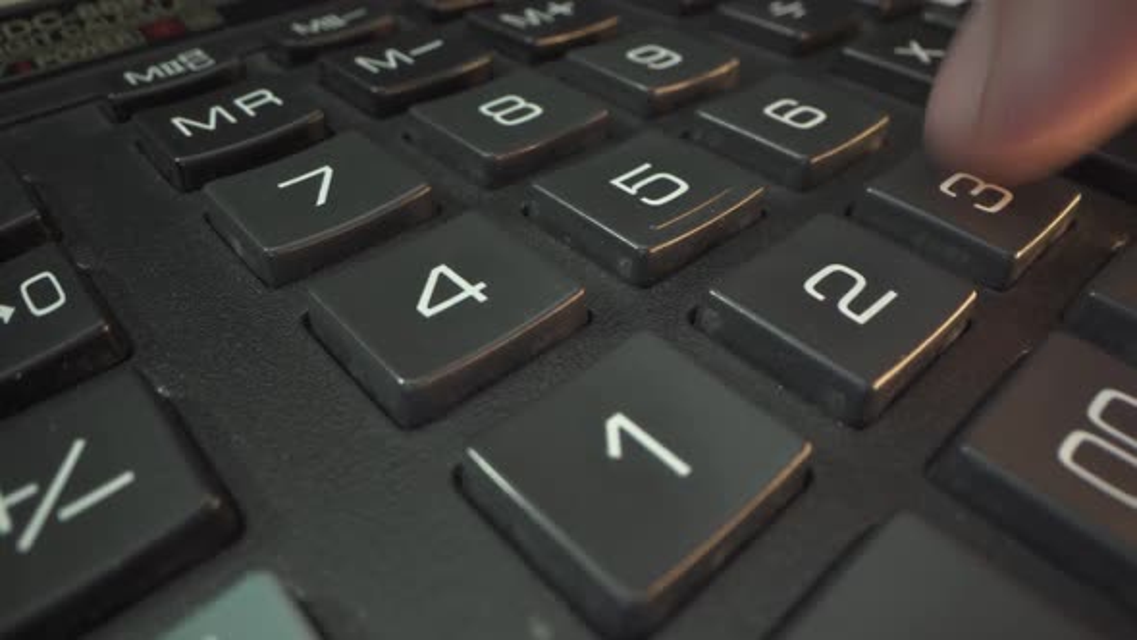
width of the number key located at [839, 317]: 1.2 centimetres
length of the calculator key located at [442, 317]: 1.6 centimetres
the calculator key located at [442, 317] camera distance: 6.5 centimetres
